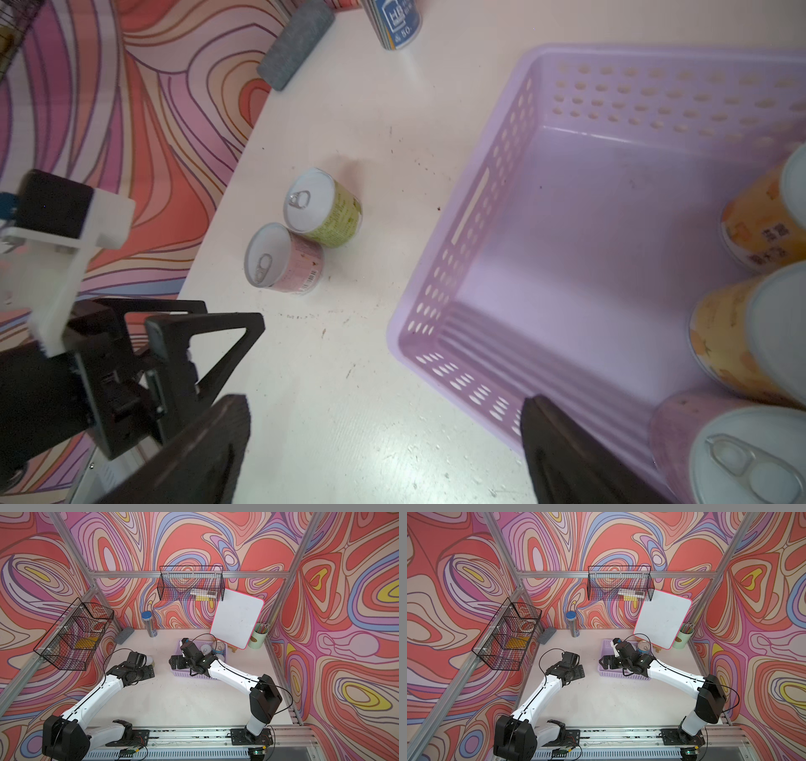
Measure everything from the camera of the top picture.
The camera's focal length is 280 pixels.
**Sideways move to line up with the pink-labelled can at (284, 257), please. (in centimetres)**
Left 12.4 cm

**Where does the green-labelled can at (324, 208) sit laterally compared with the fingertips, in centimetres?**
Left 7.5 cm

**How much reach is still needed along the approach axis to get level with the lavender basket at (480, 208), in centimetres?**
17.8 cm

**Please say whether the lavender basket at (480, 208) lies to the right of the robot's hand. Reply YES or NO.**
YES

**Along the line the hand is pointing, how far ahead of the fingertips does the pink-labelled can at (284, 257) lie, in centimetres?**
22.5 cm

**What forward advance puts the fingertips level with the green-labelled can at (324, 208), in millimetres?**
239 mm

